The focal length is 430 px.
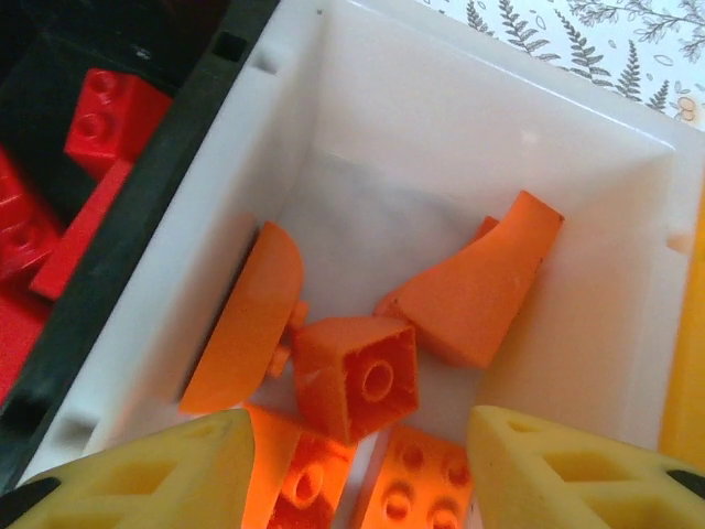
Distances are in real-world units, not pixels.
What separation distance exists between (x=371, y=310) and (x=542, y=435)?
10.0 cm

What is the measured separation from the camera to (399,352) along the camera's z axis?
0.424ft

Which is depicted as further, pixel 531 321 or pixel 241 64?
pixel 531 321

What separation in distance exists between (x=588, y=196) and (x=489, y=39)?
61 millimetres

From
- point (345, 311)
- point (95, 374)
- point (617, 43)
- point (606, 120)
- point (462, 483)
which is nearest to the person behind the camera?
point (95, 374)

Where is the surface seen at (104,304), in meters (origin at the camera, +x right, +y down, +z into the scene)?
(-0.050, 0.008, 0.085)

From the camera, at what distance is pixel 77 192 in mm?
162

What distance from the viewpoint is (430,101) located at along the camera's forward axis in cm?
12.7

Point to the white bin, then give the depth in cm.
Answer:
(485, 121), 12.7 cm

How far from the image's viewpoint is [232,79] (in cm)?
10.1

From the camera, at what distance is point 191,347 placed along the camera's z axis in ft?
0.38

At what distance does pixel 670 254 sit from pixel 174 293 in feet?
0.39

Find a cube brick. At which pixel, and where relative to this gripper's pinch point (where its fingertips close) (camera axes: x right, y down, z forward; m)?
[355,377], offset (-0.001, -0.003, 0.030)

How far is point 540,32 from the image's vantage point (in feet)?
0.71

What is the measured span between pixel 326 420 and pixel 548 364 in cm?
6.8

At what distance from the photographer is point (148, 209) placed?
91 millimetres

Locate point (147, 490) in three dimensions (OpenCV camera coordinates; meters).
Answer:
(-0.034, 0.037, 0.070)

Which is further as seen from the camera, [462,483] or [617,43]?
[617,43]

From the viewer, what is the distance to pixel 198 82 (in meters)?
0.10
